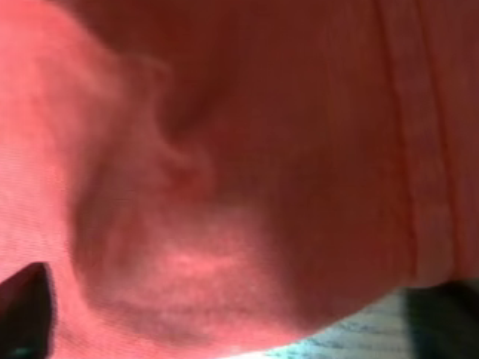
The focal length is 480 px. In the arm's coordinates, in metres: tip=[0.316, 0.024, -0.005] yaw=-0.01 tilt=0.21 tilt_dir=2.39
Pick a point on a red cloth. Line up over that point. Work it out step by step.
Red cloth: pixel (186, 76)
Spot straight below the gripper: (227, 290)
Offset right in the image ≈ -0.008 m
Offset up in the image ≈ 0.043 m
Image right, in the arm's axes = (cos(yaw), sin(yaw)) = (cos(-0.01), sin(-0.01)) = (1.000, -0.010)
Image up, in the arm's axes = (-sin(yaw), cos(yaw)) = (0.010, 1.000)
Move = offset right * image right + offset up * image up = -0.008 * (1.000, -0.010) + 0.043 * (0.010, 1.000) = (-0.008, 0.043) m
Target = tip + move = (0.316, 0.024) + (-0.008, 0.043) = (0.308, 0.067) m
Distance to move = sqrt((-0.008)^2 + 0.043^2) = 0.044 m
Lined up before moving (within 0.02 m)? 0.044 >= 0.02, so no
